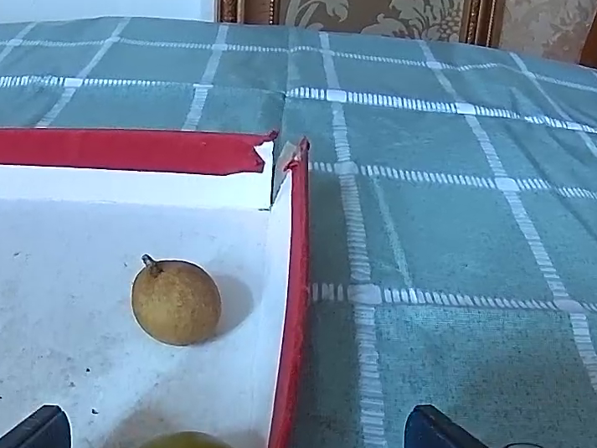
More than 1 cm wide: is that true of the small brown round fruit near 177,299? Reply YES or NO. YES
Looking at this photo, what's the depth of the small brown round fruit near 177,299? 19.4 cm
